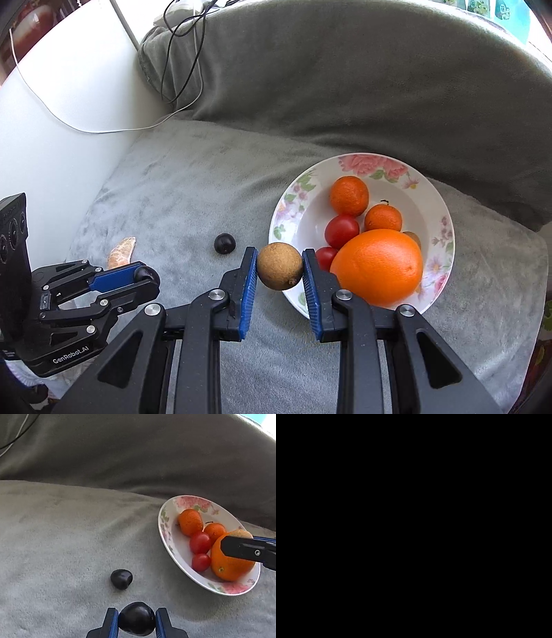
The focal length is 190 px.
1. Of the grey cushion near (15, 550) and the dark plum near (137, 618), which is a longer way from the camera? Answer in a sentence.
That's the grey cushion.
2. How far into the scene is pixel (172, 461), counting from the camera? A rough figure will do. Tell me briefly.
13 in or so.
3. Estimate the camera's range to pixel (211, 586). A rough figure will do. Tell me briefly.
About 8 in.
4. What depth does the camera see pixel (81, 445) at? A rough figure will do. Answer in a sentence.
The depth is 11 in.
